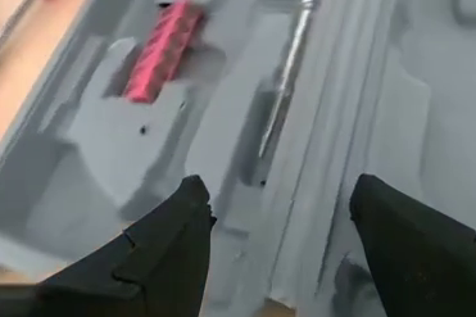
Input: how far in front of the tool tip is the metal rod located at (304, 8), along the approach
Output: 0.080m.
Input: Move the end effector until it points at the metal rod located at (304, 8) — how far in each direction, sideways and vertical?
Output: 0.010m to the right; 0.043m up.
